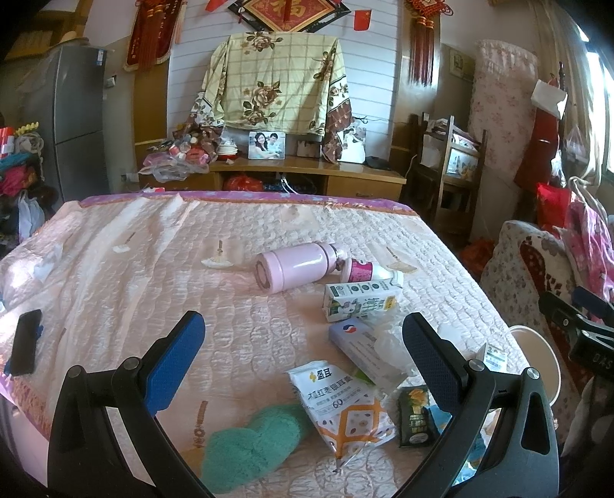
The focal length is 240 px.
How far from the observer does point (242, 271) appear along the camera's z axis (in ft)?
1.40

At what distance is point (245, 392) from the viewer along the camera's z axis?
0.23 m

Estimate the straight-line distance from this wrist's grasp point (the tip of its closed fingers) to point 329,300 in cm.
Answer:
20.1

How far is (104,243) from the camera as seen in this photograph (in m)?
0.43

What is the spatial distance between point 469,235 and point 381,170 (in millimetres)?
810

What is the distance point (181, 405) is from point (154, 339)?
0.371 feet

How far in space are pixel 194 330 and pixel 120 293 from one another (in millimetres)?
371

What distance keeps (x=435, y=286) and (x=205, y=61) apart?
189.3 centimetres

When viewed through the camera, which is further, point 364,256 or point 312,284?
point 364,256

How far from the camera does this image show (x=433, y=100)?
1.39m

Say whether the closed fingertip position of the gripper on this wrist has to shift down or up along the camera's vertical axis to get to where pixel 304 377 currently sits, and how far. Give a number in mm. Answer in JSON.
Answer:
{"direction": "down", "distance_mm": 97}

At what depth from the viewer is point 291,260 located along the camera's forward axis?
1.193 feet

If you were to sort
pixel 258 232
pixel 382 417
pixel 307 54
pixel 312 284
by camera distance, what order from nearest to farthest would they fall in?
1. pixel 382 417
2. pixel 312 284
3. pixel 258 232
4. pixel 307 54

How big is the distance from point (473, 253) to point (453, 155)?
638 mm

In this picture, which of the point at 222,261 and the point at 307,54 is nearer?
the point at 222,261

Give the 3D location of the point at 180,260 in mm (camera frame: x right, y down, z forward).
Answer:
(-249, 20, 432)

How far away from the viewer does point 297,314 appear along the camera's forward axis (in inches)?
13.77

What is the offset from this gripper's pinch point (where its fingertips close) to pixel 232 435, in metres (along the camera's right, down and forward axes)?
(-0.062, 0.127, 0.021)

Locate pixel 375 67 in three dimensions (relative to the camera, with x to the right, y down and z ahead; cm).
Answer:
(53.0, -135.3, 129.4)

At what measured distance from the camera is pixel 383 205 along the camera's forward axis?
0.79 m

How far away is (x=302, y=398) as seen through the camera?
19.6 centimetres

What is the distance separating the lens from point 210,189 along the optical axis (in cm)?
138.5

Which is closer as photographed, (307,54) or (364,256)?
(364,256)

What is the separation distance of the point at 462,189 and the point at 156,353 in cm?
177.2

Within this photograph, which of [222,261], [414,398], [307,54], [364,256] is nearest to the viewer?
[414,398]

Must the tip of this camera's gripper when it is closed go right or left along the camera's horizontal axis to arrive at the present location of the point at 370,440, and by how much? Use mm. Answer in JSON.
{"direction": "right", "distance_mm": 64}

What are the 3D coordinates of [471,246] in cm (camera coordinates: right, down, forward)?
(107.6, -2.4, 124.1)
